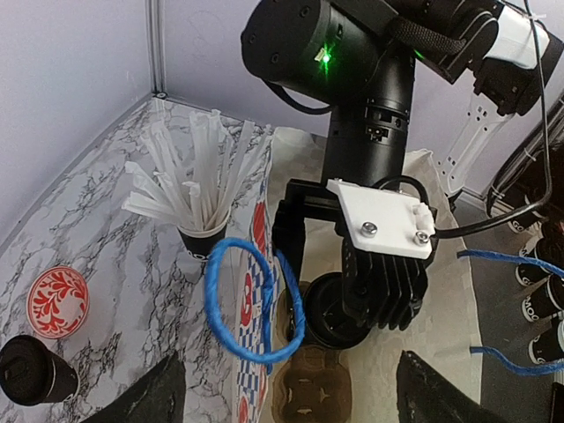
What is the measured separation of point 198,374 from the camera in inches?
14.65

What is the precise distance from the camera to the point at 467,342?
0.170 m

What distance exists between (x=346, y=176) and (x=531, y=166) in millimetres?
701

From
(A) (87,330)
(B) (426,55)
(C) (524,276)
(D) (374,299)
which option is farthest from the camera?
(C) (524,276)

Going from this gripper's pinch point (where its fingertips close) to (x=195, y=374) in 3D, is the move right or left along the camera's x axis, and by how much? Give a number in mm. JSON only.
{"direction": "left", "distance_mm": 132}

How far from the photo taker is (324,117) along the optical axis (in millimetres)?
723

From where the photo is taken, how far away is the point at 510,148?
59.5 centimetres

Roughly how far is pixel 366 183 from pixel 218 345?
34.0 centimetres

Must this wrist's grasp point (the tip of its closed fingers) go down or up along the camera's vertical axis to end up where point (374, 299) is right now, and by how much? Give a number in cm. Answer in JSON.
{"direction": "up", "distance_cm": 2.1}

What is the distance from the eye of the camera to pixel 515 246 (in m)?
0.636

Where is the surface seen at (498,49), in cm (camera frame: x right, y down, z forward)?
(19.2, -15.3, 19.4)

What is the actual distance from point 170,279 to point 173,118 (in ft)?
1.433

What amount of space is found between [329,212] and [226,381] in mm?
314

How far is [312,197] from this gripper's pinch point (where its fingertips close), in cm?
11.2

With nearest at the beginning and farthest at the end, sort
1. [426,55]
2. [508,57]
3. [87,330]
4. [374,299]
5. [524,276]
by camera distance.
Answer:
[374,299] → [426,55] → [508,57] → [87,330] → [524,276]

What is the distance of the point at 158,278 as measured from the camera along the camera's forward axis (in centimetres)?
44.7

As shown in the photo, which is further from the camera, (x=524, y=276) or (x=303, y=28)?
(x=524, y=276)

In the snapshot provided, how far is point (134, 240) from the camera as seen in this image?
1.566ft

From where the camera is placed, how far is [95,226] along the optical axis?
0.476 metres

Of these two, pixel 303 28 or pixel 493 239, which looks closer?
pixel 303 28

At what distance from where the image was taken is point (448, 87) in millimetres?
567

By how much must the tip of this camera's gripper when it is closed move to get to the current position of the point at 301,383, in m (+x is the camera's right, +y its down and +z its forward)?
(0.019, 0.175, 0.273)

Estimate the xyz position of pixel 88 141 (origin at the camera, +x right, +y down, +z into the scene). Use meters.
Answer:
(-0.482, -0.184, 0.595)

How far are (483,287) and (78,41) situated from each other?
101.8 cm

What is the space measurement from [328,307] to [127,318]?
31.2 cm

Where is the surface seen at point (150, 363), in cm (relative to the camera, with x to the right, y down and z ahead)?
(-19.9, 21.1, 36.5)
